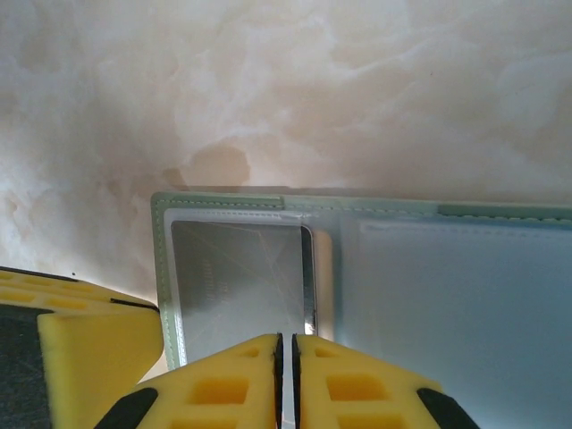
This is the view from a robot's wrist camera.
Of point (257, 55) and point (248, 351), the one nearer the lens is point (248, 351).
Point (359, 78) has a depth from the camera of 9.0 centimetres.
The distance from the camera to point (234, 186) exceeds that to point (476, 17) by 4.1 centimetres.
